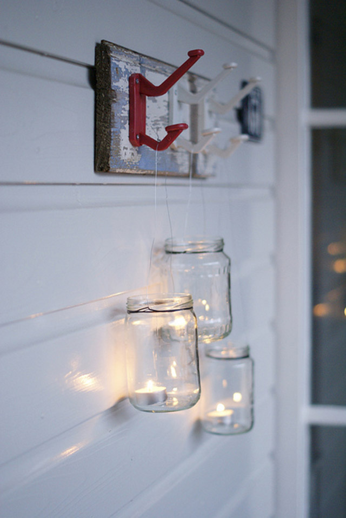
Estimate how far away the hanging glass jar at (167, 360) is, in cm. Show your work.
Edges: (158, 294), (165, 412)
Physical size ≈ 18.6 cm
Apparent size = √((165 - 158)² + (412 - 294)²) = 118 px
Focal length ≈ 550 px
Distance from the camera = focal length × physical size / apparent size = 550 × 18.6 / 118 = 86.7 cm
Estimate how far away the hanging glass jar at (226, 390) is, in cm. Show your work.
Edges: (228, 345), (227, 435)
Physical size ≈ 19.3 cm
Apparent size = √((228 - 227)² + (435 - 345)²) = 90 px
Distance from the camera = focal length × physical size / apparent size = 550 × 19.3 / 90 = 117.9 cm
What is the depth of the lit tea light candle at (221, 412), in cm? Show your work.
Edges: (206, 413), (233, 413)
Physical size ≈ 5.7 cm
Apparent size = 233 - 206 = 27 px
Distance from the camera = focal length × physical size / apparent size = 550 × 5.7 / 27 = 116.1 cm
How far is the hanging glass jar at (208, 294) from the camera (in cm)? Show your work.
Edges: (190, 239), (216, 341)
Physical size ≈ 19.0 cm
Apparent size = √((216 - 190)² + (341 - 239)²) = 105 px
Distance from the camera = focal length × physical size / apparent size = 550 × 19.0 / 105 = 99.5 cm
